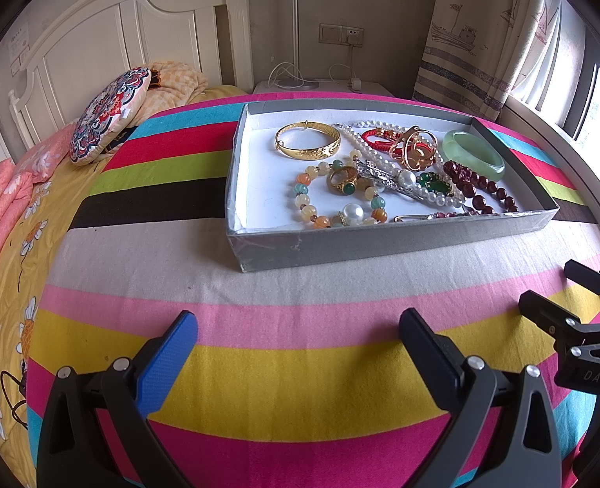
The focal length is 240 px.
depth from camera for pixel 308,317
Use centimeters. Round it. Answer in JSON. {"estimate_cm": 12}
Of pixel 270,309 and pixel 367,189, which lies nearer to the camera? Answer in JSON. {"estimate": "pixel 270,309"}
camera to pixel 483,154 distance pls
Use centimeters. Round it. Answer in JSON. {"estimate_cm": 20}
